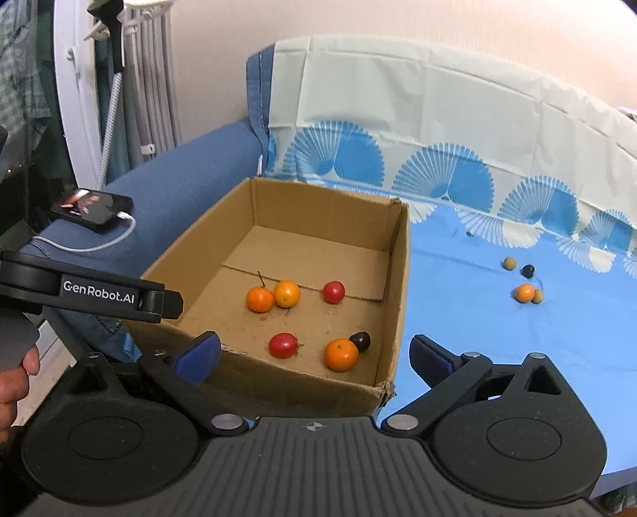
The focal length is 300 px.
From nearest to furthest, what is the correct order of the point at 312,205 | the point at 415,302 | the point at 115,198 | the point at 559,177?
the point at 115,198 < the point at 415,302 < the point at 312,205 < the point at 559,177

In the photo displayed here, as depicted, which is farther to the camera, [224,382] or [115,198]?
[115,198]

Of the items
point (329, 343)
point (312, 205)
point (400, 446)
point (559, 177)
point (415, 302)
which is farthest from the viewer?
point (559, 177)

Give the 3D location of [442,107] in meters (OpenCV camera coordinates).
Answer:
(0.310, -0.387, 0.606)

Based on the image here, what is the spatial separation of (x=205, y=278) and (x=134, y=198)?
180 mm

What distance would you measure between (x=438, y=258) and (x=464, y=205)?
252mm

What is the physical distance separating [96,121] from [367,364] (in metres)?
1.164

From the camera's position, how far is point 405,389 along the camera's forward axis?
0.342 metres

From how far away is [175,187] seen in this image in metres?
0.469

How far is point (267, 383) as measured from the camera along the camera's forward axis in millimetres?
244

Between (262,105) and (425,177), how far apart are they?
0.469 metres

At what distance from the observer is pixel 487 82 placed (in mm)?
543

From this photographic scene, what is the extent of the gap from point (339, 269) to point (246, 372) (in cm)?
27.1

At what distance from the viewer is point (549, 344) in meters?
0.375

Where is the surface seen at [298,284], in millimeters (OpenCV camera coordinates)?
(-27, 28, 453)

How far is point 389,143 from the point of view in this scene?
0.681m

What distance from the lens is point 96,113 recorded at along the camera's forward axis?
0.706 m

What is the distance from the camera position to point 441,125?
62.8 centimetres

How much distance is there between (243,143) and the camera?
26.73 inches

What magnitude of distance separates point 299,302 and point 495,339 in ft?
1.033

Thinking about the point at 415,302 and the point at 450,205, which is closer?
the point at 415,302

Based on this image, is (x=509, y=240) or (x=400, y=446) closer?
(x=400, y=446)

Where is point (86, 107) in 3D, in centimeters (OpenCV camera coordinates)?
(-85.1, -58.8, 73.5)
